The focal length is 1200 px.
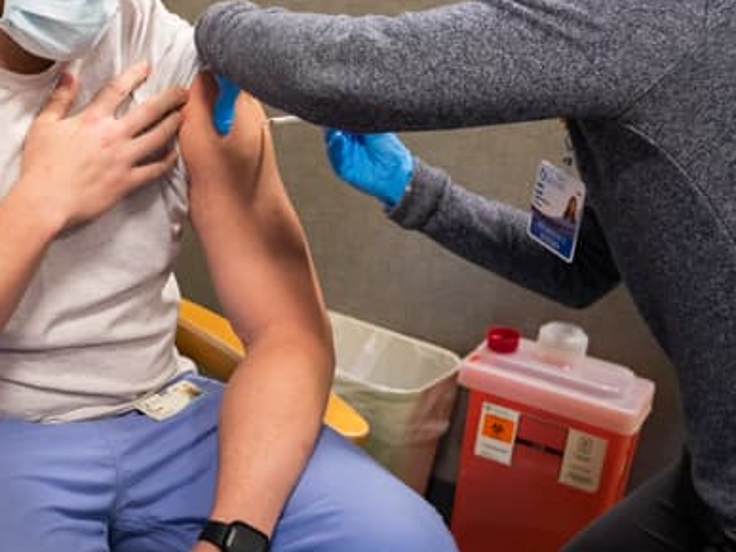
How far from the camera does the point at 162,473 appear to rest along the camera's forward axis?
1.45m

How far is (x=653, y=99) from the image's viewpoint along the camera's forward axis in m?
1.17

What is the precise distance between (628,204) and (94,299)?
638 mm

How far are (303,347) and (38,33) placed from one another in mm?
509

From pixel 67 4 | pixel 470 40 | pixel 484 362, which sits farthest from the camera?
pixel 484 362

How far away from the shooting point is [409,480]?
239 cm

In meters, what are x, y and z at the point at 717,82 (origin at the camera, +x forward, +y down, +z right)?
(1.16, -0.18, 0.32)

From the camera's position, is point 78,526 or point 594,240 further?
point 594,240

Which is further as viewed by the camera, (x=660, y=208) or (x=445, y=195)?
(x=445, y=195)

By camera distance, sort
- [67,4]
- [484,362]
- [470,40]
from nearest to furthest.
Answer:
[470,40], [67,4], [484,362]

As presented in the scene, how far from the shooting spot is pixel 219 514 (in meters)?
1.36

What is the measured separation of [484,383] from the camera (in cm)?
218

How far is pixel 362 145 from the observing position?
1605 millimetres

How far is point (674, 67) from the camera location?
116 cm

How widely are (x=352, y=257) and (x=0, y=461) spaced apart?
4.14 feet

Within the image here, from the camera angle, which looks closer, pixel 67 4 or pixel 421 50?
pixel 421 50

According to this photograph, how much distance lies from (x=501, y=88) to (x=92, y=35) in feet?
1.74

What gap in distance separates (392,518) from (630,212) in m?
0.46

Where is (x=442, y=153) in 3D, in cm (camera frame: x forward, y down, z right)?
(234, -24, 14)

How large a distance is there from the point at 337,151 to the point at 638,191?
491 millimetres

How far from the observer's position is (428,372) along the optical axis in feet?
7.94

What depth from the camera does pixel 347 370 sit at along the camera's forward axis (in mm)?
2483

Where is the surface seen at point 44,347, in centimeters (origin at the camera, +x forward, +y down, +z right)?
(142, 9, -39)
